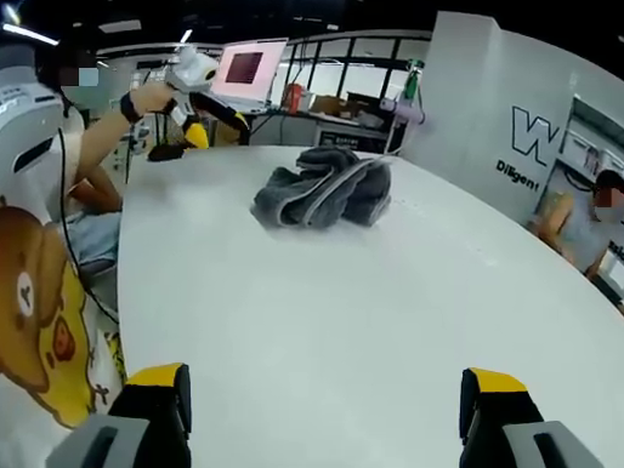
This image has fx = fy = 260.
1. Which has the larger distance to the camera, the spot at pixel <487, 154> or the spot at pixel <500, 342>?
The spot at pixel <487, 154>.
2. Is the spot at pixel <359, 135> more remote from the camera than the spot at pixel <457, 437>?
Yep.
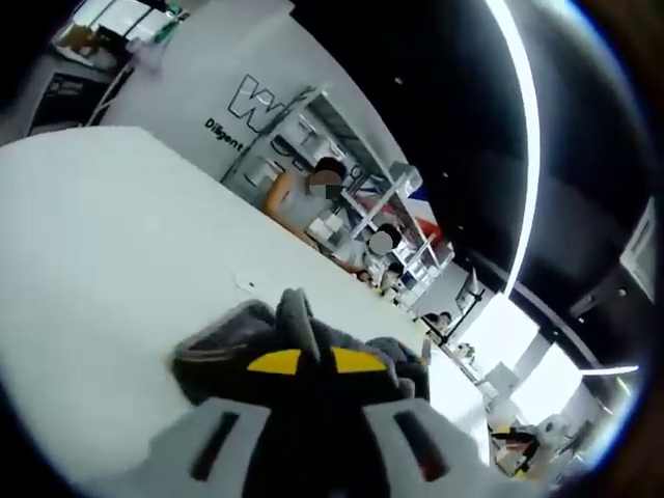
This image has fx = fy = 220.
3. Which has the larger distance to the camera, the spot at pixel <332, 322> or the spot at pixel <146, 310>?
The spot at pixel <332, 322>.
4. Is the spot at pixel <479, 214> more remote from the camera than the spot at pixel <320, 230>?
Yep.
